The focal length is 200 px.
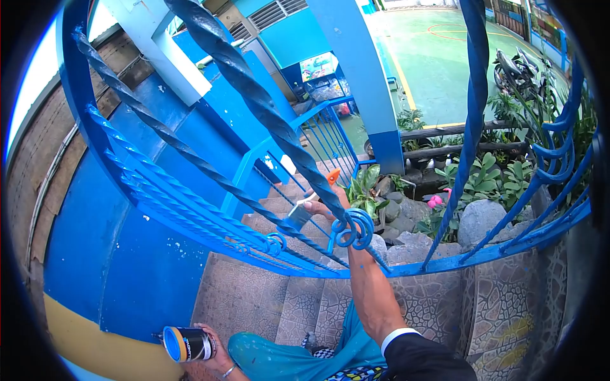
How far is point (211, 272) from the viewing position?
5.857 ft

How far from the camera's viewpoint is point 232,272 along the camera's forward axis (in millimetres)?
1651

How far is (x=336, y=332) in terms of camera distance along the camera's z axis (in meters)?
0.717

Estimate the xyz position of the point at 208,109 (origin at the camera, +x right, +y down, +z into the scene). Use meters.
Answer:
(-1.189, -0.899, 1.999)

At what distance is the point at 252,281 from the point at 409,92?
4.505 m

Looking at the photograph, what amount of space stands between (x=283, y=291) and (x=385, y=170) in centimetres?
179.8

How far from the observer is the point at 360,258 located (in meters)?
0.383

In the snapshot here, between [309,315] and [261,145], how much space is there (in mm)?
984

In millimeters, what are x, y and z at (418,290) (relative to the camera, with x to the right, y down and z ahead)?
(405, 388, 550)

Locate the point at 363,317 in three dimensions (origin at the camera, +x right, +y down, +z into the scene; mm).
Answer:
(123, 292, 343)

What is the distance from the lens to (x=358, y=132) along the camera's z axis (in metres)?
3.279

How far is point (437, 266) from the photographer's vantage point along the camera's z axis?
44.0cm

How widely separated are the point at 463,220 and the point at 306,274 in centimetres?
78.4

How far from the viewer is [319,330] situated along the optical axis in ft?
2.483

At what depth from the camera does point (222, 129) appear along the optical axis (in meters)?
2.263

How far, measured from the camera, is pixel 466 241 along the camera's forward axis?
53.4cm
